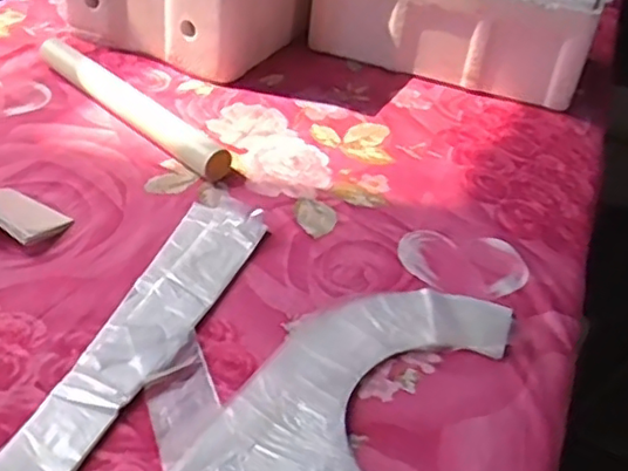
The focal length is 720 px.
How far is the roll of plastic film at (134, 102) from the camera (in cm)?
88.4
